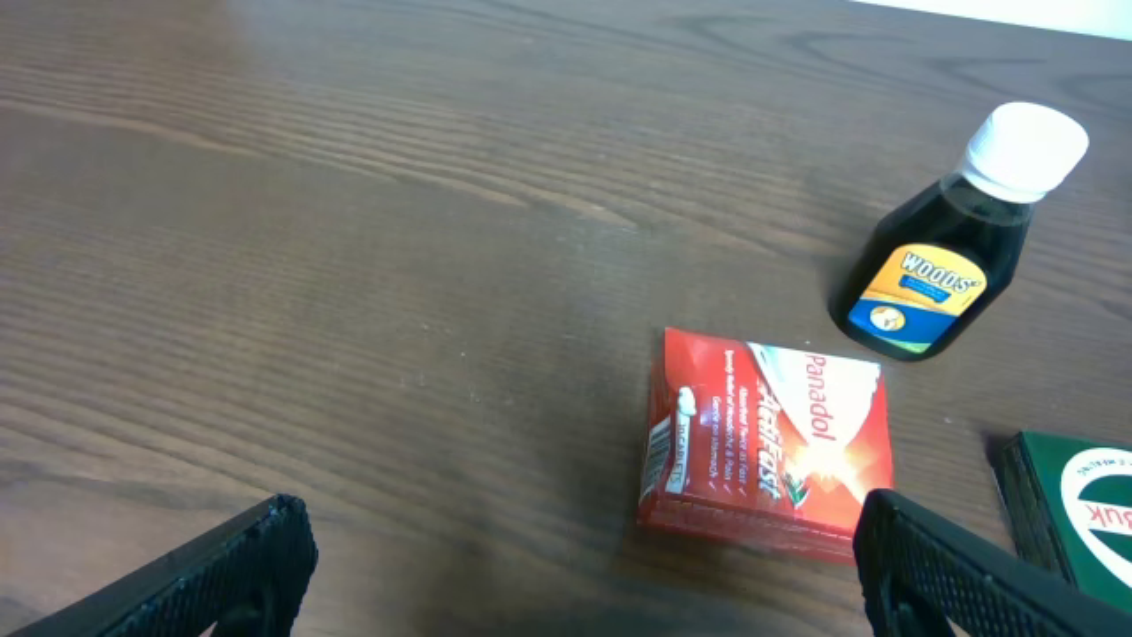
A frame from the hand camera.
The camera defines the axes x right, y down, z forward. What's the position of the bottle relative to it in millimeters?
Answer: (141, -19, 221)
